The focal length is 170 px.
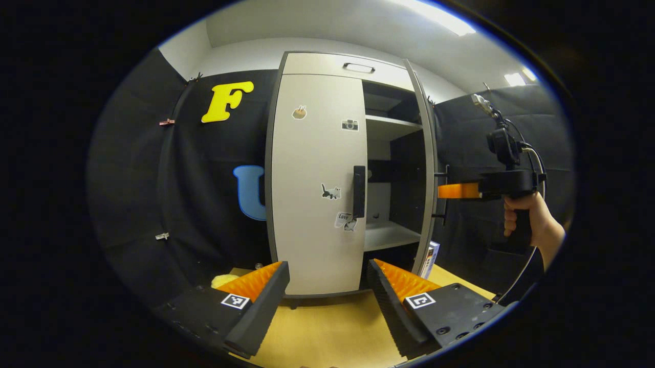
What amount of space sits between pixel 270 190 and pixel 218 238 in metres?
0.64

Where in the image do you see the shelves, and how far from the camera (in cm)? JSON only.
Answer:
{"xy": [390, 236], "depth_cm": 57.9}

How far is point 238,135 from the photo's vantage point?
2.325 ft

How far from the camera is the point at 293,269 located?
1.418 ft

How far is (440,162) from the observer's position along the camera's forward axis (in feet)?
2.21

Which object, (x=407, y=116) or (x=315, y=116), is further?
(x=407, y=116)

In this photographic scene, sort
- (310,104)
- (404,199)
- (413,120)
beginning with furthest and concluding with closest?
(404,199) → (413,120) → (310,104)

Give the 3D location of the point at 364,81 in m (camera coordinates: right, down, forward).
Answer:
(0.127, -0.410, 0.438)

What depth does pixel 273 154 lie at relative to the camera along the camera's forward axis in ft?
1.30

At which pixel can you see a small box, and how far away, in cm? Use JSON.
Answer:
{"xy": [432, 255], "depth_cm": 52.6}

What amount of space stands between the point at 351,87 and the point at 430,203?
465 millimetres

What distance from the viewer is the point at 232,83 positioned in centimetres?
66.1

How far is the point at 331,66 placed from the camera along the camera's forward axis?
0.41 meters

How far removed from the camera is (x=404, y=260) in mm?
578

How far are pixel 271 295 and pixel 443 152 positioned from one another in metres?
0.91

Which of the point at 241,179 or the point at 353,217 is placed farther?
the point at 241,179

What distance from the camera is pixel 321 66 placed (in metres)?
0.40

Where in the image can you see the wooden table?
[327, 332]

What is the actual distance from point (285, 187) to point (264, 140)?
468 millimetres

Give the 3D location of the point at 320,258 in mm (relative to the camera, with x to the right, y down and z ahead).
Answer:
(-18, 240, 442)
